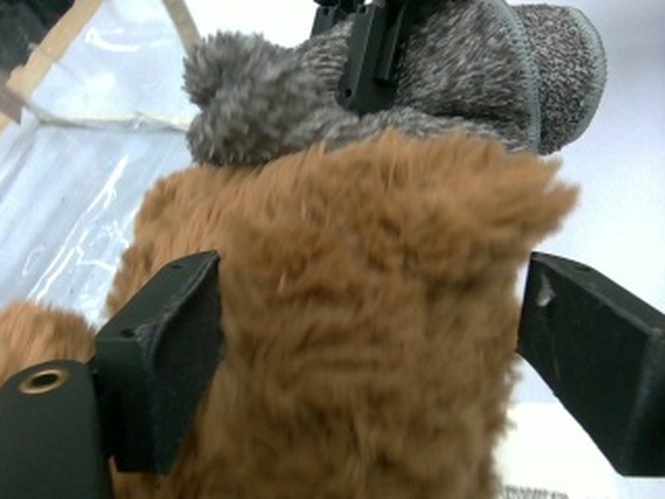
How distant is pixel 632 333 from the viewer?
0.214 ft

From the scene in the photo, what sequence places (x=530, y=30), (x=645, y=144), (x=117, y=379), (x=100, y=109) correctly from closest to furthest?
(x=117, y=379) < (x=530, y=30) < (x=645, y=144) < (x=100, y=109)

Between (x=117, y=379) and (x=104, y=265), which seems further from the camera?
(x=104, y=265)

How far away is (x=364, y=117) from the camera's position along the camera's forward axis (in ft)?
0.499

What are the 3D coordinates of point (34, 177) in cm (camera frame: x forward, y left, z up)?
(34.0, 22.7, 5.5)

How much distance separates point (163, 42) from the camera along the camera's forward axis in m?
0.395

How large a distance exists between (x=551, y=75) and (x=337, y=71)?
76 millimetres

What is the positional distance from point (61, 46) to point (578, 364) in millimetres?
513

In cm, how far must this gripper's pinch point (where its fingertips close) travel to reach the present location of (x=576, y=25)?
12.9

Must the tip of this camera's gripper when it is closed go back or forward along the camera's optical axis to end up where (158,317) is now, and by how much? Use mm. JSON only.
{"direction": "back", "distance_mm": 45}

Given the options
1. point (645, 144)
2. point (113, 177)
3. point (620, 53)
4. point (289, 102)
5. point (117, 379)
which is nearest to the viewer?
point (117, 379)

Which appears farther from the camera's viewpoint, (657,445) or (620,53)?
(620,53)

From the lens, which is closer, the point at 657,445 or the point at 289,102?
the point at 657,445

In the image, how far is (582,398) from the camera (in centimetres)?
7.6

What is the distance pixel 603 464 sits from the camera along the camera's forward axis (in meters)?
0.180

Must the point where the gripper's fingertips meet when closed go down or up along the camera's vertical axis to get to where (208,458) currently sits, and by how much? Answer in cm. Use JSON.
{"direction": "down", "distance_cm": 3.9}

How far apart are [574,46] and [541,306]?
0.395 feet

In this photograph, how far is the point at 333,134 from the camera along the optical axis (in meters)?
0.132

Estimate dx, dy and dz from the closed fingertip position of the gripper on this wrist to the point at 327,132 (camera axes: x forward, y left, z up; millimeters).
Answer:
(17, 11, 42)

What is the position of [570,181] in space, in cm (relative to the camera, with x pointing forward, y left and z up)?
(24.6, -13.0, 3.7)

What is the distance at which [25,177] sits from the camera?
0.342 m

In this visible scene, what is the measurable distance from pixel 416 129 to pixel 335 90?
0.031 metres

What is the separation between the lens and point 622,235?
0.738 feet

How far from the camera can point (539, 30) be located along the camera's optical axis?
0.160m

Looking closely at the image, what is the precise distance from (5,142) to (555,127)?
16.20 inches

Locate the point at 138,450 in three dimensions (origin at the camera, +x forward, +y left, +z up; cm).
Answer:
(6.7, 2.9, -3.0)

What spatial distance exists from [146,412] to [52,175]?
0.338m
